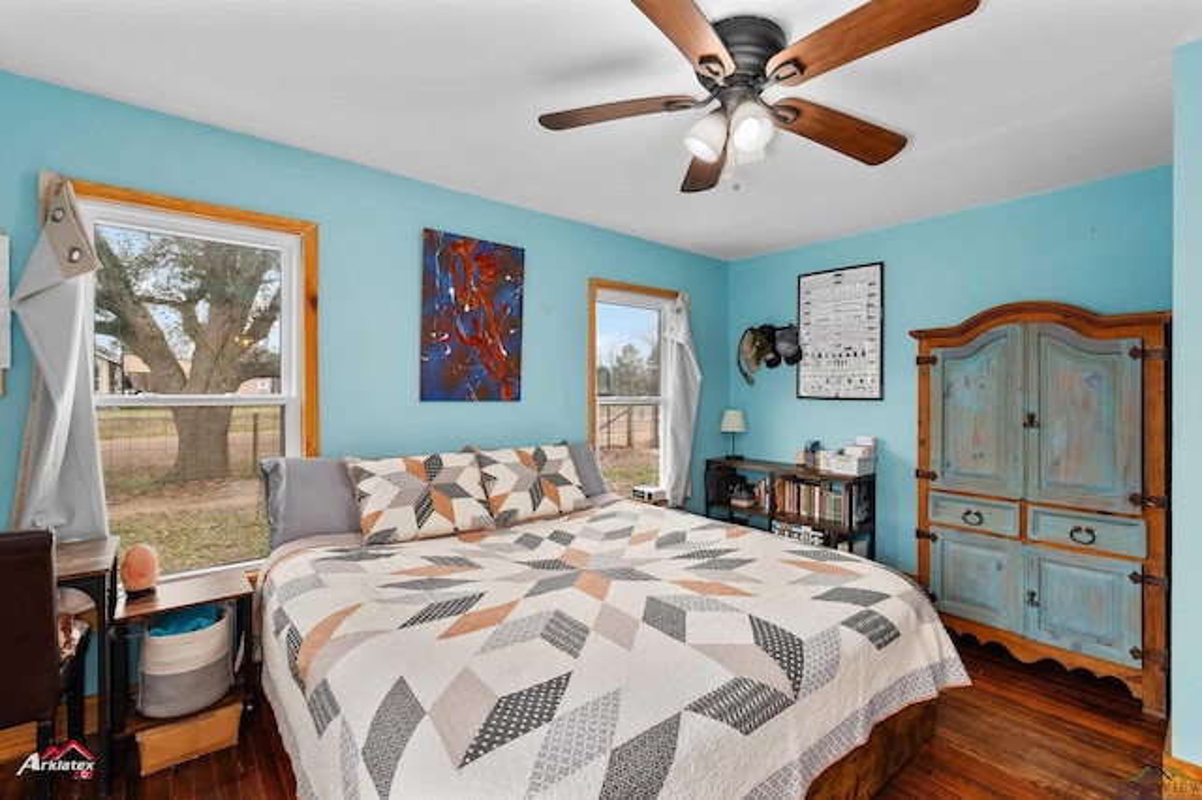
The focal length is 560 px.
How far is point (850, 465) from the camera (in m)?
3.656
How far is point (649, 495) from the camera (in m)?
3.836
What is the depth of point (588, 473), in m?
3.324
